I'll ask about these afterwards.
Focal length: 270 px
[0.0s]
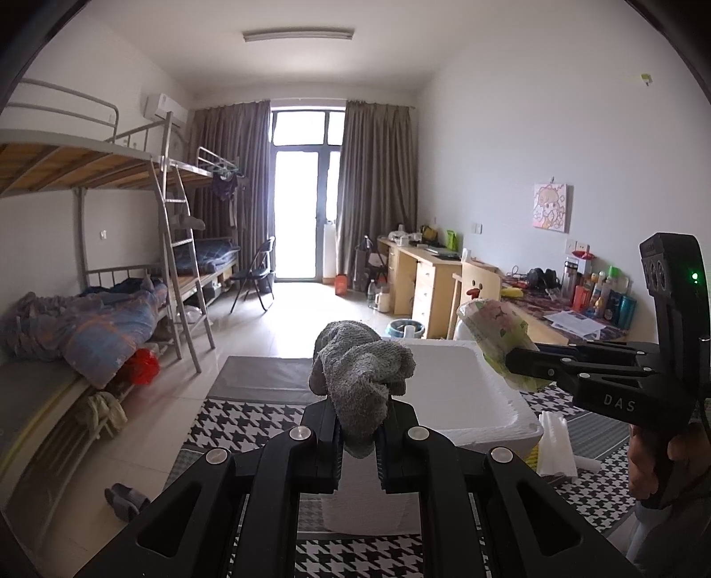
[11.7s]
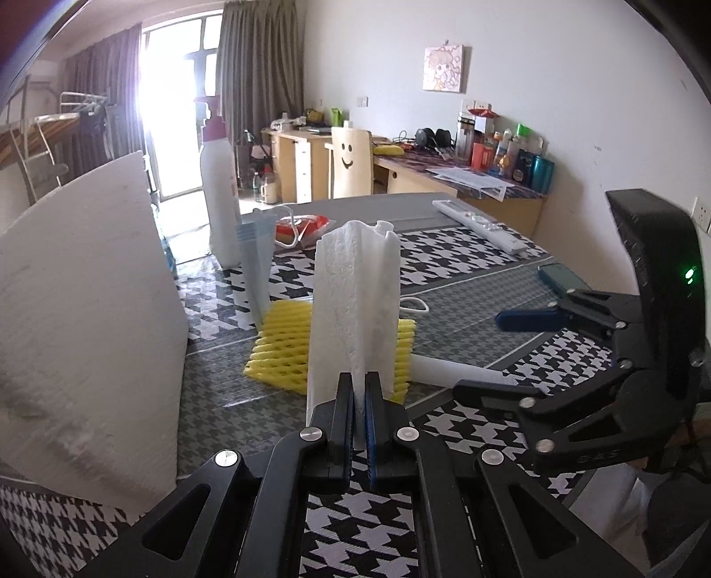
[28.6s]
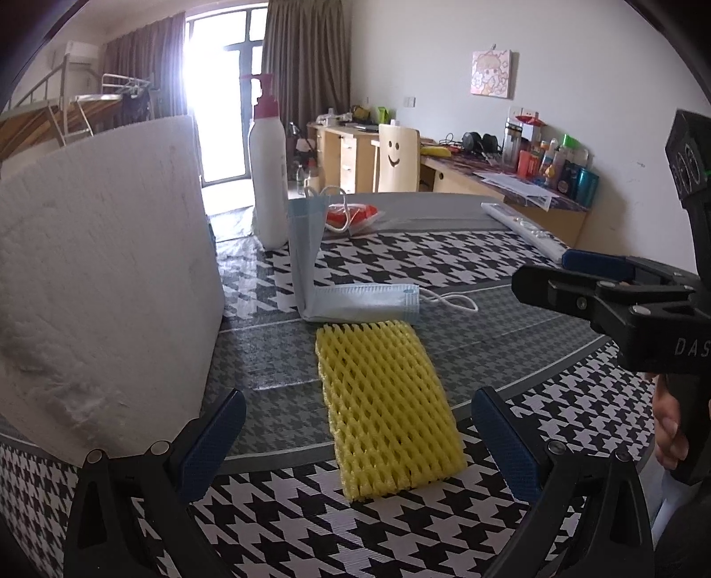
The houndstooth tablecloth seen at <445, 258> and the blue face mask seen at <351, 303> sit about 0.14 metres from each other.
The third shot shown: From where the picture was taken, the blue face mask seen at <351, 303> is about 0.21 metres away.
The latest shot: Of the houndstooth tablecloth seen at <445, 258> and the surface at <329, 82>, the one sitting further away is the surface at <329, 82>.
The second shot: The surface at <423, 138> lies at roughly 1.09 metres from the camera.
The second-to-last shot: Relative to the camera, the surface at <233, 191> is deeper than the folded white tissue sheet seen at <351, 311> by 0.12 metres.
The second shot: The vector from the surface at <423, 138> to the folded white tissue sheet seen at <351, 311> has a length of 1.29 metres.
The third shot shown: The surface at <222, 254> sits 0.29 metres from the camera.
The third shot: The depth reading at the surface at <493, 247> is 0.33 metres.
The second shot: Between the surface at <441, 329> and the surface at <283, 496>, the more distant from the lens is the surface at <441, 329>.
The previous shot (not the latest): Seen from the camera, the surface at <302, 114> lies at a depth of 2.85 metres.
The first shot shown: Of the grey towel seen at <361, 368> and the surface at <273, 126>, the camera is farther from the surface at <273, 126>.
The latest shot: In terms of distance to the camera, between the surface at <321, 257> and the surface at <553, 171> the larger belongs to the surface at <553, 171>.
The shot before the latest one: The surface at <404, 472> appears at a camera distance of 0.07 metres.
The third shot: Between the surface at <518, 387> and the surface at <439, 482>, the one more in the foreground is the surface at <439, 482>.
